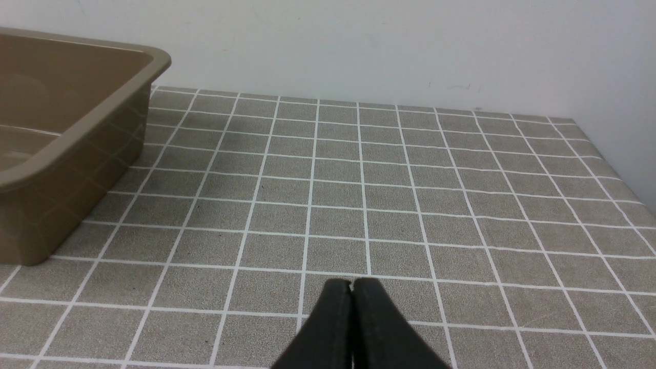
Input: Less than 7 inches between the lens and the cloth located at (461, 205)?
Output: No.
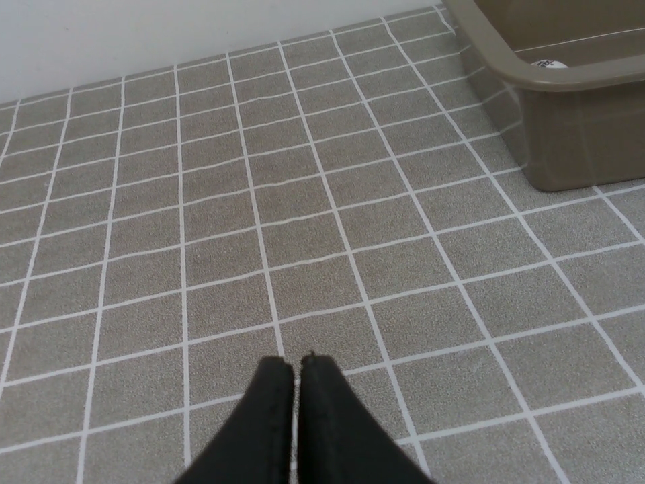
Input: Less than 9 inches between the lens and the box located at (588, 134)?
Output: No.
